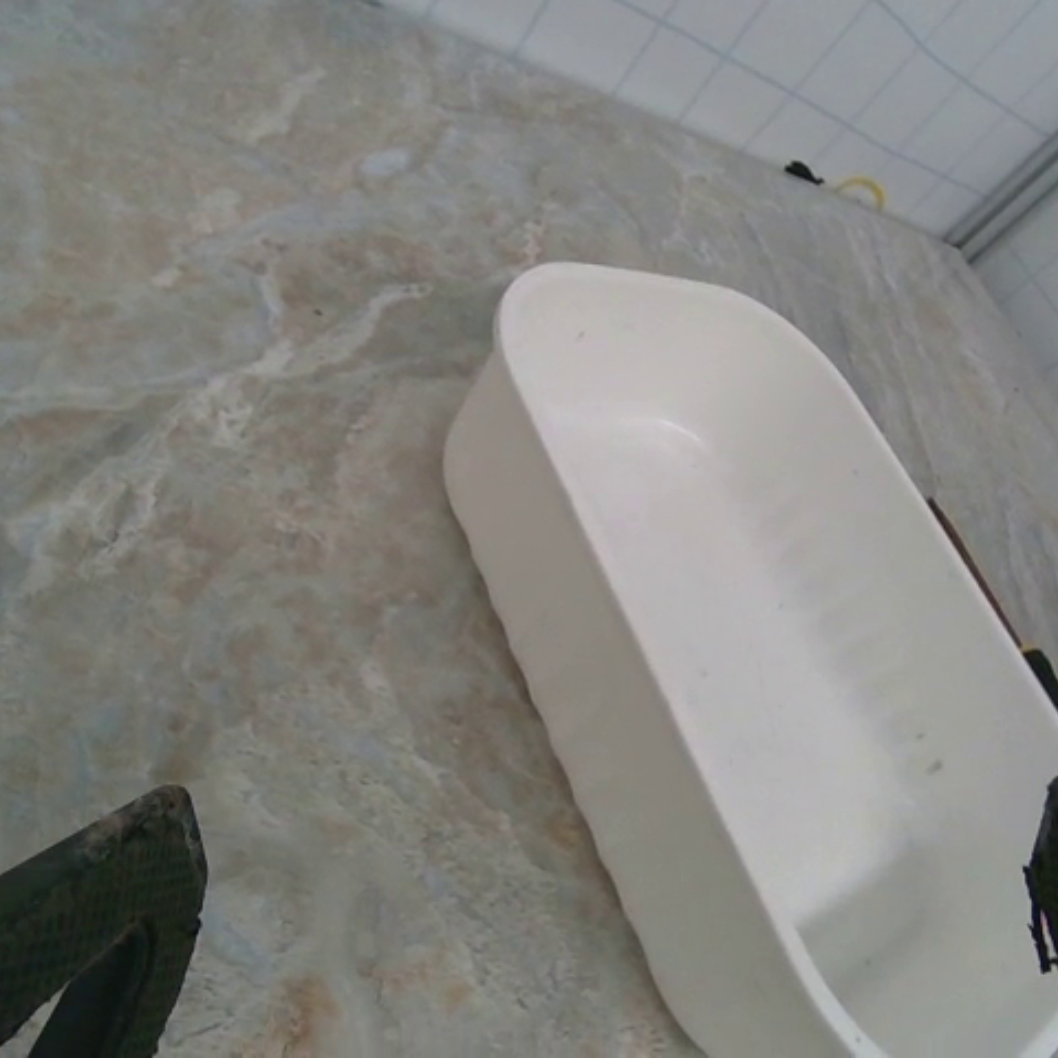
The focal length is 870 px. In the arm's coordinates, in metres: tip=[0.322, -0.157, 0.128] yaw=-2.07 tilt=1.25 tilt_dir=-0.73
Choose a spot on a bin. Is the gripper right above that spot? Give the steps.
Bin: pixel (785, 664)
Going straight down, the gripper lands at: (274, 1022)
Offset right in the image ≈ 0.158 m
Offset up in the image ≈ 0.135 m
Image right, in the arm's axes = (cos(yaw), sin(yaw)) = (cos(-2.07), sin(-2.07)) = (-0.479, -0.878)
Image up, in the arm's axes = (-sin(yaw), cos(yaw)) = (0.878, -0.479)
Move = offset right * image right + offset up * image up = 0.158 * (-0.479, -0.878) + 0.135 * (0.878, -0.479) = (0.043, -0.203) m
Target = tip + move = (0.322, -0.157) + (0.043, -0.203) = (0.365, -0.360) m
Distance to move = sqrt(0.043^2 + (-0.203)^2) = 0.208 m
Lined up (within 0.02 m)? 0.208 >= 0.02, so no
